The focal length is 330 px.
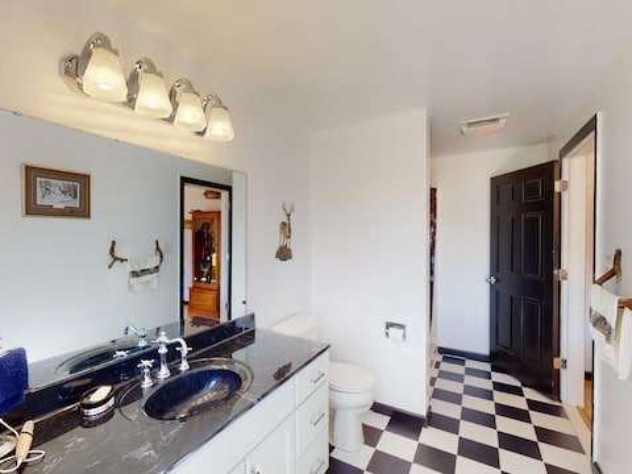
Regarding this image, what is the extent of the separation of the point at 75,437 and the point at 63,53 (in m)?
1.24

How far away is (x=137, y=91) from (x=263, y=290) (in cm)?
133

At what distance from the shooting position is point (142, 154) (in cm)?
130

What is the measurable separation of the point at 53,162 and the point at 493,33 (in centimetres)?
181

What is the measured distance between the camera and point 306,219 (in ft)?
8.74

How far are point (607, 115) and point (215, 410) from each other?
2352 mm

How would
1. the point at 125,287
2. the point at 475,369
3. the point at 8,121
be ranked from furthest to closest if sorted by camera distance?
the point at 475,369 → the point at 125,287 → the point at 8,121

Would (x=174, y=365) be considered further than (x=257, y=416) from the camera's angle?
Yes

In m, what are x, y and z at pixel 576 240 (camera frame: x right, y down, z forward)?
(1.91, 0.02, 2.72)

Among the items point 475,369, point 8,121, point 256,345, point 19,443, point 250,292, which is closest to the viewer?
point 19,443

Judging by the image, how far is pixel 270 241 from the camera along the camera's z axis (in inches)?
85.8

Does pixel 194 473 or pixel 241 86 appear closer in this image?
pixel 194 473

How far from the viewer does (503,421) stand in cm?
245

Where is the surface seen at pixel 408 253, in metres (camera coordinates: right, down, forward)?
(0.63, 0.12, 2.41)

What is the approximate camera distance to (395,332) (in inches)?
95.5

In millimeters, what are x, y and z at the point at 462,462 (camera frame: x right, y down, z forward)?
(817, 1291, 1994)

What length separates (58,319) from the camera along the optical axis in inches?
40.4

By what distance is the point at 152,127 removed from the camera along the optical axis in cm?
134

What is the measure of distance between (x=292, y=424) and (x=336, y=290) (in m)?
1.37

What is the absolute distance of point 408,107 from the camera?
2.29m

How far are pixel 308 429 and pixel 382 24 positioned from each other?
1.79 m

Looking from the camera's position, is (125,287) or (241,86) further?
(241,86)

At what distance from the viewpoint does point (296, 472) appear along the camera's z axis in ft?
4.65
